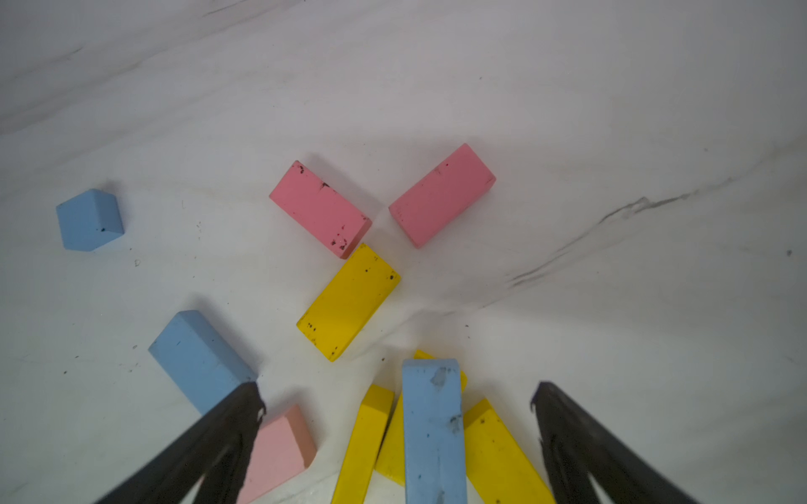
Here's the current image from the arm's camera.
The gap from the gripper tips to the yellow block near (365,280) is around 0.078 m.
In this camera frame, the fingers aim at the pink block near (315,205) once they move up.
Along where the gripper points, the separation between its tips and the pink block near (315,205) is 0.104 m.
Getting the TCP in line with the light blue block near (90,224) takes 0.203 m left and 0.013 m up.
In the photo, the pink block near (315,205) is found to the left of the gripper.
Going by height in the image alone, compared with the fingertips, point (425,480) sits lower.
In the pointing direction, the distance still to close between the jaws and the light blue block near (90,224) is 0.108 m.
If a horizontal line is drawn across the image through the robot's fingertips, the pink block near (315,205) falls above it.
